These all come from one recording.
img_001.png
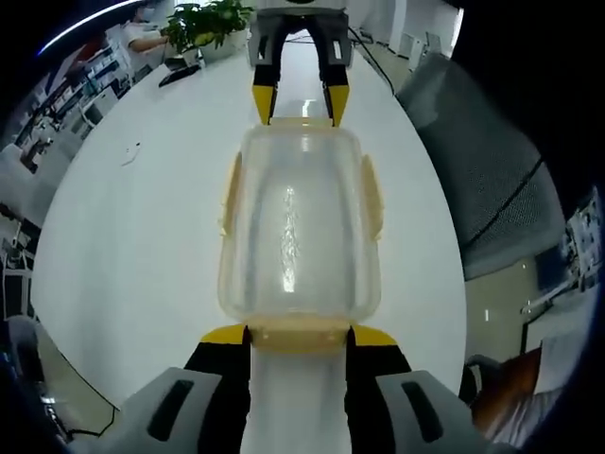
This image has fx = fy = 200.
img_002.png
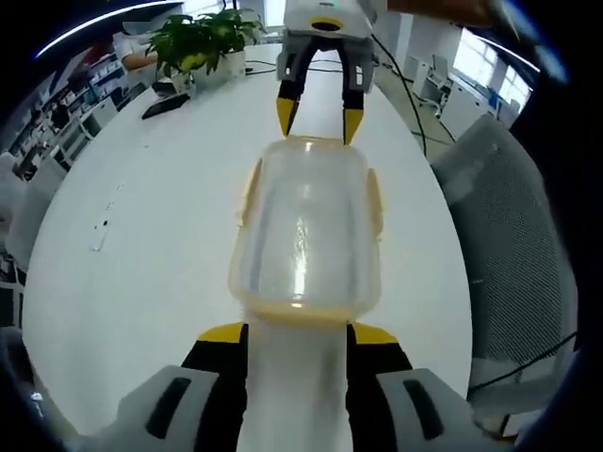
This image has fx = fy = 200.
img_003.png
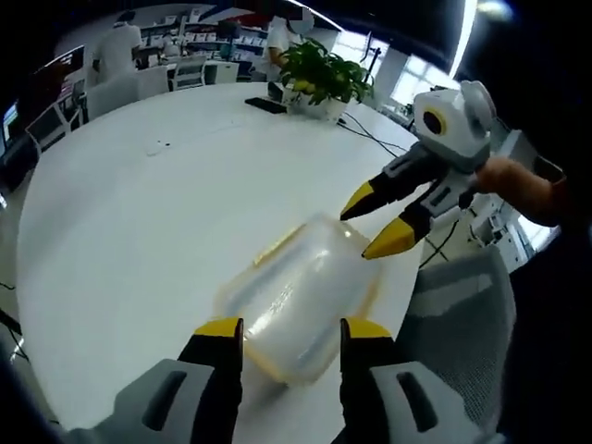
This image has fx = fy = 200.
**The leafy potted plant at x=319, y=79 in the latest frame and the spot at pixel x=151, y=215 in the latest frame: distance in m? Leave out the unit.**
0.693

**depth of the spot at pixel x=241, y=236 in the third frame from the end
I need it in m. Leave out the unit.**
0.191

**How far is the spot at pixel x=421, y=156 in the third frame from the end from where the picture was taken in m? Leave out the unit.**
0.274

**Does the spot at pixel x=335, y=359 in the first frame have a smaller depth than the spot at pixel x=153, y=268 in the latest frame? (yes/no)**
Yes.

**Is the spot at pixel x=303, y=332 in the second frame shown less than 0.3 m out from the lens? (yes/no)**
Yes.

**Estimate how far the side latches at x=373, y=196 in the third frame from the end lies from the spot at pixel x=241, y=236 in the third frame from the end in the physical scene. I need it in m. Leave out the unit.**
0.127

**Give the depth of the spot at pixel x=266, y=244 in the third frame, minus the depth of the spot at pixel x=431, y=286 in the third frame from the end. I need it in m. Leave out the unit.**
0.077

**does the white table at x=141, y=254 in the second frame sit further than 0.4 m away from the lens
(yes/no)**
No.

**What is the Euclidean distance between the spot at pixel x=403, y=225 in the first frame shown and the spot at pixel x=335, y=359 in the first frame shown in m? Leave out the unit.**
0.173

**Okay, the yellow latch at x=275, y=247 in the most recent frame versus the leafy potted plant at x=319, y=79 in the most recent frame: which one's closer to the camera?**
yellow latch

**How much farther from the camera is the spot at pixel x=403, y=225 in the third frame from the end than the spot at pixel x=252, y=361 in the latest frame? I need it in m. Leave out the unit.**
0.053

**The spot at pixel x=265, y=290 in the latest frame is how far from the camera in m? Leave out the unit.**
0.227

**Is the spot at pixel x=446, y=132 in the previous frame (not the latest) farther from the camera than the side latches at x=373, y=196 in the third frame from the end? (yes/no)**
Yes.

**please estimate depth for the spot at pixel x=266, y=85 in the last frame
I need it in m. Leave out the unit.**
0.981

